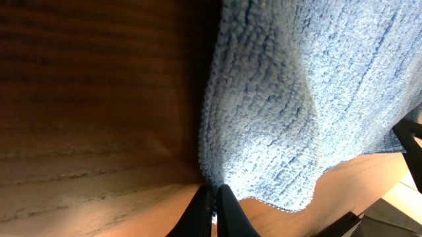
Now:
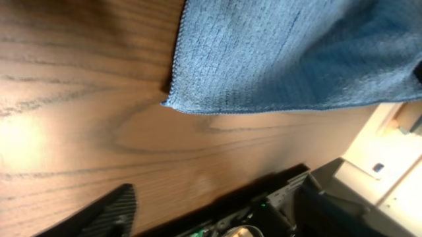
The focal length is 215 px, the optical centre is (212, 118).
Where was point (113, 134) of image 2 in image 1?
out of view
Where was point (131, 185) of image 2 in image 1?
on the gripper
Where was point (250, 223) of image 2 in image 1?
out of view
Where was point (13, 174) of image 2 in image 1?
out of view
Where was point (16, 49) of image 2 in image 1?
out of view
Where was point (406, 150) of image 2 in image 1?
out of view
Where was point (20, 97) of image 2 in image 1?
out of view
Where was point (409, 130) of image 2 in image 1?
out of view
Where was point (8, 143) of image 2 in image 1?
out of view
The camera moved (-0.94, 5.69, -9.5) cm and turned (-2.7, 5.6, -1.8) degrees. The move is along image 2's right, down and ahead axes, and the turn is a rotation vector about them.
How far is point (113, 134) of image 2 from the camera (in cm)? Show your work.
Match in image 1: out of view, so can't triangulate
Depth ≈ 16.3 cm
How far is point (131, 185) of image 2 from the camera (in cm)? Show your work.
Match in image 1: it moves with the camera, so can't triangulate
Depth ≈ 9.4 cm
